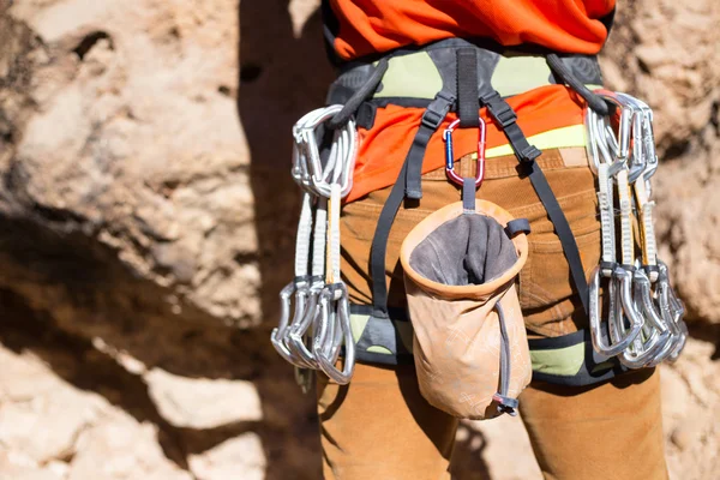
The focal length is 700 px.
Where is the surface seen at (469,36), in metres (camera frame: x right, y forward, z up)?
(0.17, 1.07, 0.31)

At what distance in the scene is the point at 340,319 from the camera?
111 centimetres

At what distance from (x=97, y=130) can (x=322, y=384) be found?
75cm

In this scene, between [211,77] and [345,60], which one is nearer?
[345,60]

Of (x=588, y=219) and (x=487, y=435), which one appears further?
(x=487, y=435)

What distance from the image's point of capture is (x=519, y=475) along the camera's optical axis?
1851mm

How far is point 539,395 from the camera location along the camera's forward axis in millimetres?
1141

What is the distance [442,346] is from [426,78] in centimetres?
41

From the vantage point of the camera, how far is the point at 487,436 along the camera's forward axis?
186 cm

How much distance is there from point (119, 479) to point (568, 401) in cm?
127

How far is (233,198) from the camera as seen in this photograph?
154 centimetres

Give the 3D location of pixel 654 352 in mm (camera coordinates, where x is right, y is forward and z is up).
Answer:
(444, 1052, -169)

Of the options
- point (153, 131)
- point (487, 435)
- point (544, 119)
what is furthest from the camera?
point (487, 435)

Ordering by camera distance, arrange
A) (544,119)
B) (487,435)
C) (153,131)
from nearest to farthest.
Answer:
(544,119) → (153,131) → (487,435)

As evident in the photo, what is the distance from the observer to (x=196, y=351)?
1836mm

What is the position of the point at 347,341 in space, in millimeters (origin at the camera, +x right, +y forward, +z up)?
(-20, 1096, -159)

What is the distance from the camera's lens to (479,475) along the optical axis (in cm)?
187

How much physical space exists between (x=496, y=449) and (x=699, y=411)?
51 cm

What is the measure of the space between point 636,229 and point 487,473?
3.24 ft

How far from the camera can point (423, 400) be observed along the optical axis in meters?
1.12

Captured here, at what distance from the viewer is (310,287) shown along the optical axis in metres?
1.12

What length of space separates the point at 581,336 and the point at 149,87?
1.00 m

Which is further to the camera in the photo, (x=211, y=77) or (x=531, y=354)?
(x=211, y=77)
